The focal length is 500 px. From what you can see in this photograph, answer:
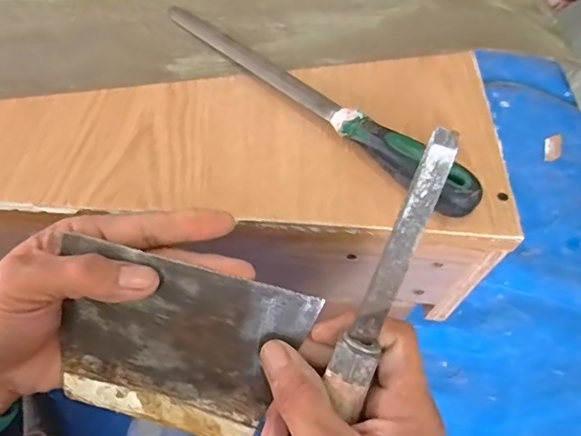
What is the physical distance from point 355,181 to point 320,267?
2.75 inches

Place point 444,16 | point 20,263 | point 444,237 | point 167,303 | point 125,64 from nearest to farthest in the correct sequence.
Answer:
1. point 20,263
2. point 167,303
3. point 444,237
4. point 125,64
5. point 444,16

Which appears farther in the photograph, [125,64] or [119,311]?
[125,64]

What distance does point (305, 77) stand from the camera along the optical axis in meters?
0.408

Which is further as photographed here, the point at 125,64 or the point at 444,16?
the point at 444,16

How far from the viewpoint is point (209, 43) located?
0.420 m

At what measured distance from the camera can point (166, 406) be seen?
0.959 ft

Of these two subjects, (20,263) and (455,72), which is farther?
(455,72)

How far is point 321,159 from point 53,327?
209 mm

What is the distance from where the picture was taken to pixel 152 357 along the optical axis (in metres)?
0.289

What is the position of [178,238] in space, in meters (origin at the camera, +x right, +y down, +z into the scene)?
(-0.065, 0.012, 0.285)

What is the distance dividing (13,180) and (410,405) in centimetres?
28.6

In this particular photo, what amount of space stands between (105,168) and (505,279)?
0.848 metres

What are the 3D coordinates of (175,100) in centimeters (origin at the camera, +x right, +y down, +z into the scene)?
(-9.1, -9.3, 38.6)

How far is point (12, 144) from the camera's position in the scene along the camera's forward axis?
0.347 m

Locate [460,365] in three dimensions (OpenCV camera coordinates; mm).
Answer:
(309, 269, 927)

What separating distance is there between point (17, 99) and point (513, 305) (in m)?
0.938

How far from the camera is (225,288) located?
275 mm

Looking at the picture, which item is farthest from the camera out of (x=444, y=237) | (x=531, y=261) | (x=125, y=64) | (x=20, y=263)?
(x=531, y=261)

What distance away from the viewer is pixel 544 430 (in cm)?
89.0

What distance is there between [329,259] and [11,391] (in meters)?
0.219

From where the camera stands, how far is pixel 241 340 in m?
0.281

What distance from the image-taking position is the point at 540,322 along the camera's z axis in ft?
3.271
